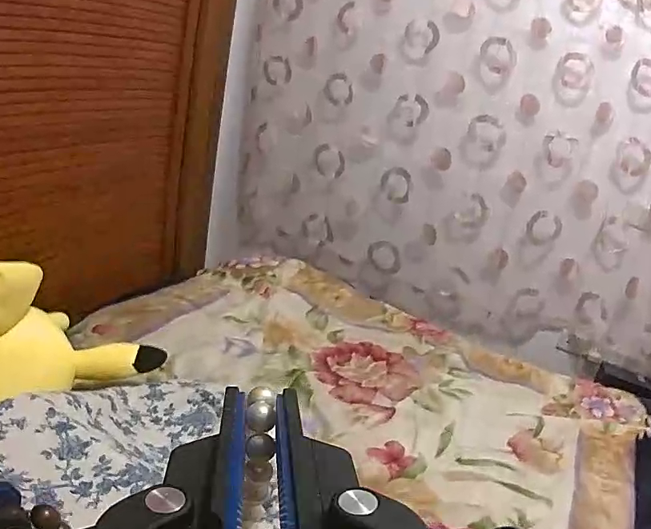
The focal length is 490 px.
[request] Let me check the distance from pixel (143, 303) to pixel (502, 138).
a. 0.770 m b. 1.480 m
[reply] b
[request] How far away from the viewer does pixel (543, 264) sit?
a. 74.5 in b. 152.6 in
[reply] a
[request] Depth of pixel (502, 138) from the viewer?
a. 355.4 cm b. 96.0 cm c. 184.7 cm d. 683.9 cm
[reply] c
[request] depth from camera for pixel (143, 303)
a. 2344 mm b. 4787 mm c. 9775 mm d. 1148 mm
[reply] d
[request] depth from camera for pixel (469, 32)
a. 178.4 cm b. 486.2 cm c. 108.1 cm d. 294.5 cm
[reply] a
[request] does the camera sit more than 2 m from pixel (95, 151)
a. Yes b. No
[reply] b
